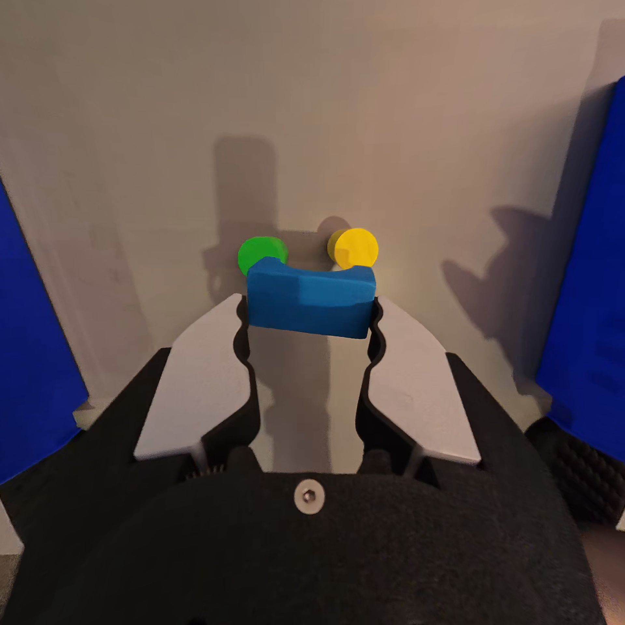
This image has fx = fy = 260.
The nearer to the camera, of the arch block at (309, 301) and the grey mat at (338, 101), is the arch block.
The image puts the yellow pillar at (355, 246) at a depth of 179 mm.
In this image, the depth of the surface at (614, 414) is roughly 192 mm.
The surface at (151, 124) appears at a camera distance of 208 mm.
